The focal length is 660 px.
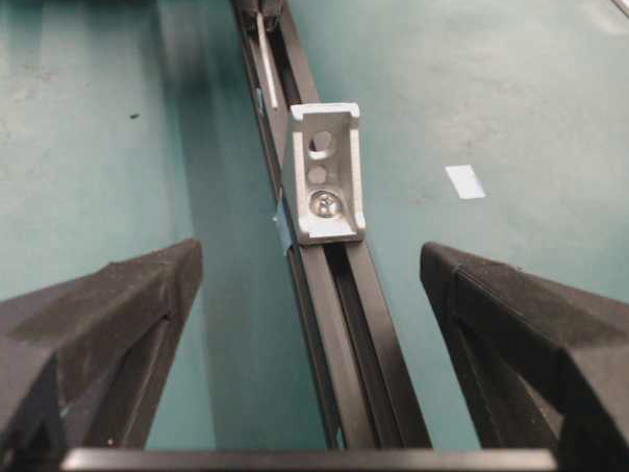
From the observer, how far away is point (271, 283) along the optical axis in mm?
218

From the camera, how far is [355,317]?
0.576ft

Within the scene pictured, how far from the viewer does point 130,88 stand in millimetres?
276

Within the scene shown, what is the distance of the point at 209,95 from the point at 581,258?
0.159 meters

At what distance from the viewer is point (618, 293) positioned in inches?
8.95

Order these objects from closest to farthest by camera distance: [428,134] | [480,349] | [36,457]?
[36,457] < [480,349] < [428,134]

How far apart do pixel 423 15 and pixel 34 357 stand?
28.8cm

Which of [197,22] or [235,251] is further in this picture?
[197,22]

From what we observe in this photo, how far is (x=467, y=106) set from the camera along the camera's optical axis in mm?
287

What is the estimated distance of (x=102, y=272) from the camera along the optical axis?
0.136 m

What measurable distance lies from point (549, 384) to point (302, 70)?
0.533 ft

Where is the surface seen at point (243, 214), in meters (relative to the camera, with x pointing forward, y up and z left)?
(0.236, 0.008, 0.025)

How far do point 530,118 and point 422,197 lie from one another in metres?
0.073

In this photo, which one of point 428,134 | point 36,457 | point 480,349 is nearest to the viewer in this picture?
point 36,457

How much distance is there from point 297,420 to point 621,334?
0.111m

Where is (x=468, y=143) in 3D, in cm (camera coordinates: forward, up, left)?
(27.2, 3.8, -6.3)

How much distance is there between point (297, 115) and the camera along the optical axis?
17.9 centimetres

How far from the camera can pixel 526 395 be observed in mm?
130

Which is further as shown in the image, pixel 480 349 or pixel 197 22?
pixel 197 22

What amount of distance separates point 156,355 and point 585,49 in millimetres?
277

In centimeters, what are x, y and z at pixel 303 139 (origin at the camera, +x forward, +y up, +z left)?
(18.6, 2.7, 0.3)

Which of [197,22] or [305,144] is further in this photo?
[197,22]

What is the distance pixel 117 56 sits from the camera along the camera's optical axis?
0.290 m
